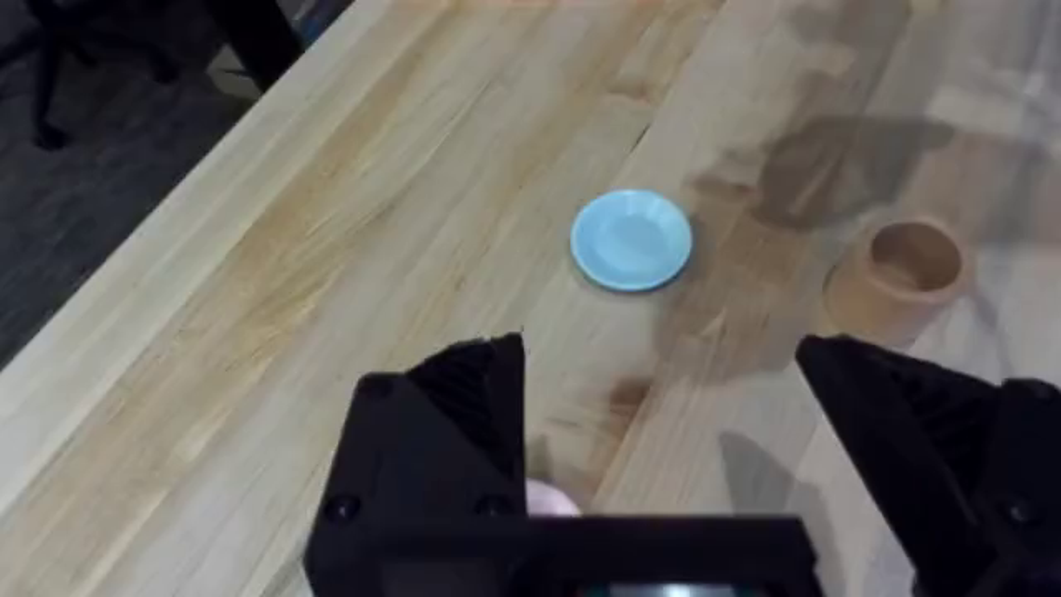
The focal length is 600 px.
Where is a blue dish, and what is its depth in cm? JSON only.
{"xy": [632, 237], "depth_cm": 41.0}
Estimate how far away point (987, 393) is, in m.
0.16
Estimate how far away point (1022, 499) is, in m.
0.12
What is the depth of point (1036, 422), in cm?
14.4
